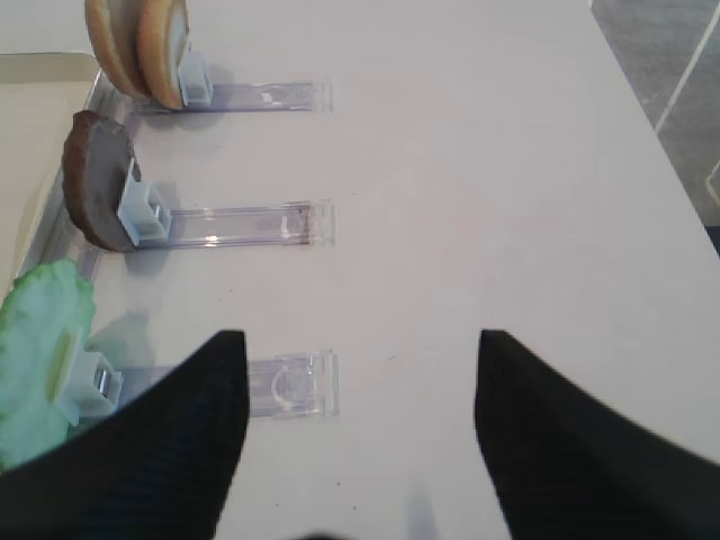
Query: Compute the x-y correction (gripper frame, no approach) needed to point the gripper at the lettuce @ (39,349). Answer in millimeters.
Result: 156 mm left, then 74 mm down
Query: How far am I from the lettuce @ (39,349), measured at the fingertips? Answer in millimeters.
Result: about 215 mm
